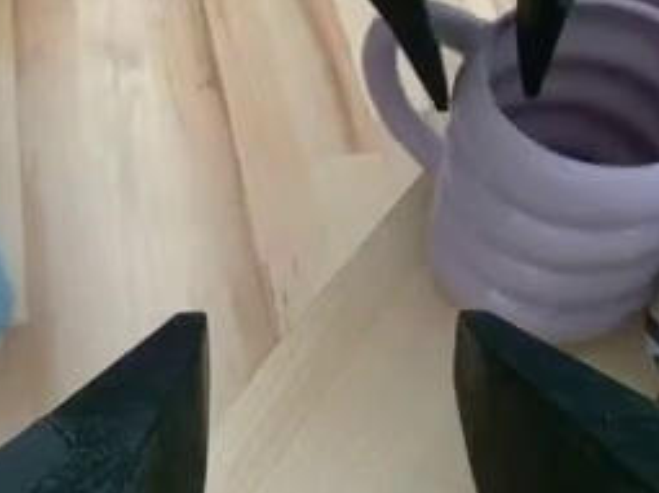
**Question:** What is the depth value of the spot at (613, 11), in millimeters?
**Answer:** Somewhere near 285 millimeters.

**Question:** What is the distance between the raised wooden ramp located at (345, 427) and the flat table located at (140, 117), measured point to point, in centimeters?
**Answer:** About 30.3 centimeters, straight-line.

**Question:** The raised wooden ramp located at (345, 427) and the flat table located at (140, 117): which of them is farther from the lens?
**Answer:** The more distant is the flat table.

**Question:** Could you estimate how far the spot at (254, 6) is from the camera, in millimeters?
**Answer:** I'd estimate 599 millimeters.

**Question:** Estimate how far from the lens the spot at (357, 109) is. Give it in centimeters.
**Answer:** That's 56.4 centimeters.

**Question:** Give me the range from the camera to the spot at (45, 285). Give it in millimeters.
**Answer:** Roughly 487 millimeters from the viewpoint.

